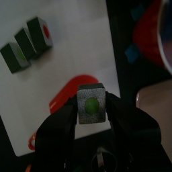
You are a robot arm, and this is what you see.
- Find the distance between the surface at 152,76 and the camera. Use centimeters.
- Maybe 21.8 cm.
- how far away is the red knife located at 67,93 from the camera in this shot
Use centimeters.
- I'd estimate 22.2 cm.
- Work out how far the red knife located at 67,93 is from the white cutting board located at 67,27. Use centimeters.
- Roughly 9.8 cm in a straight line.
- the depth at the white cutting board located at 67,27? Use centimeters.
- Somewhere near 19.8 cm.
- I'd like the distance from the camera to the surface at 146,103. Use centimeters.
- 22.8 cm from the camera.
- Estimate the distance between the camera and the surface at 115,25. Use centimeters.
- 19.8 cm.
